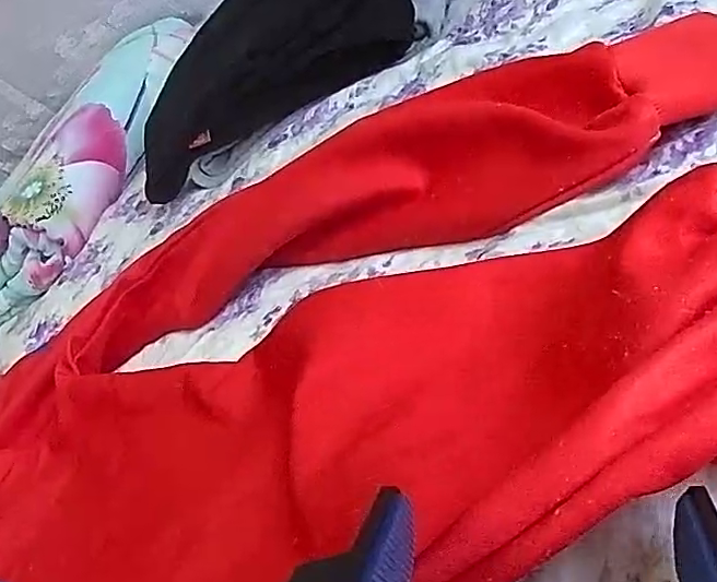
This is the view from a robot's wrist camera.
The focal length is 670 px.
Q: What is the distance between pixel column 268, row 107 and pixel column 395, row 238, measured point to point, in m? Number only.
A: 0.280
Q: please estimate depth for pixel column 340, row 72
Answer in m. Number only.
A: 0.479
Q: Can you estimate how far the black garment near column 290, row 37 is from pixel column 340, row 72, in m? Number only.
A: 0.048
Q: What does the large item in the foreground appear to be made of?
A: Soft knit fabric
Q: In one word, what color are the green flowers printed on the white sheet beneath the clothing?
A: Purple
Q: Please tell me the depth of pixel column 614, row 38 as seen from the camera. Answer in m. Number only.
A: 0.302
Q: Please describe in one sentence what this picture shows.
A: A red garment is spread out on a floral-patterned fabric surface, with a dark item and a colorful floral fabric item behind it and the tips of a gripper visible at the bottom edge.
